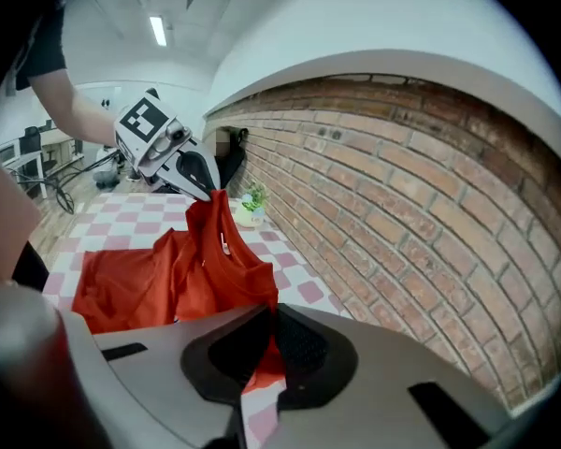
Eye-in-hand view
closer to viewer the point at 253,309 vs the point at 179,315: point at 253,309
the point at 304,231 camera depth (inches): 21.2
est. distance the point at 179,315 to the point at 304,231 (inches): 18.2
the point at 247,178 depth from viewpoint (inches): 36.5
